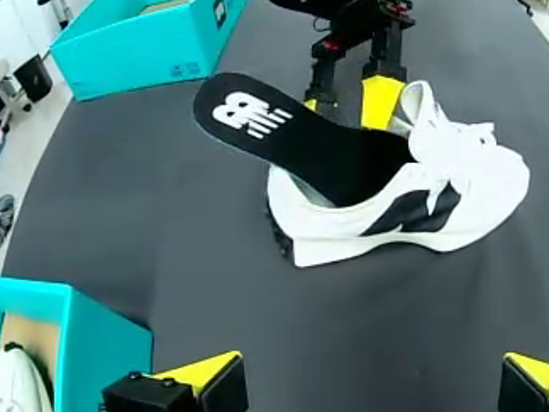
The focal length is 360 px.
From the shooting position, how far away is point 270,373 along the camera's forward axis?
0.317 m

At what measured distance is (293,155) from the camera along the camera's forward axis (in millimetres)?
275

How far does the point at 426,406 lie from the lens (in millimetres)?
271

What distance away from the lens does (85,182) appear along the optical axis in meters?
0.495

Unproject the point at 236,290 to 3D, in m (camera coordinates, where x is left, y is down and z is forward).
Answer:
(0.042, 0.087, 0.367)

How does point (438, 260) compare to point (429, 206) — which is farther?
point (438, 260)

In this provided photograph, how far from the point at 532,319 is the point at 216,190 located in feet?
1.289

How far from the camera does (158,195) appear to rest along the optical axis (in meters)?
0.452

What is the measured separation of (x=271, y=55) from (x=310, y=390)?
50.9 centimetres

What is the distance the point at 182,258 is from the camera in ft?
1.304

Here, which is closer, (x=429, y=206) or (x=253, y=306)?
(x=429, y=206)

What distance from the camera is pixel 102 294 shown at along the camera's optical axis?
1.287 ft

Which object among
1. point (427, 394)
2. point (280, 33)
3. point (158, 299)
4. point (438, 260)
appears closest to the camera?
point (427, 394)

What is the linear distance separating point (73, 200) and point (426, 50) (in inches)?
24.28

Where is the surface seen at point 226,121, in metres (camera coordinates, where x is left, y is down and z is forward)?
(0.037, -0.061, 0.255)

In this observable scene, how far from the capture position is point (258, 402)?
304mm

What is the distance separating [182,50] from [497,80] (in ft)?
1.679

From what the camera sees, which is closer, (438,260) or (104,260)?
(438,260)

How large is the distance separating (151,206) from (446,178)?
1.143 ft

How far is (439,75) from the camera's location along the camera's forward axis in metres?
0.498

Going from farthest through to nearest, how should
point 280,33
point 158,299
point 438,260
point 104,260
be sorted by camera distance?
1. point 280,33
2. point 104,260
3. point 158,299
4. point 438,260

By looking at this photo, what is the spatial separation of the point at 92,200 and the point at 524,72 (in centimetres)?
73.0

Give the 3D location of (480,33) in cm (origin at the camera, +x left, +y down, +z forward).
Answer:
(-37.8, -35.3, 56.0)
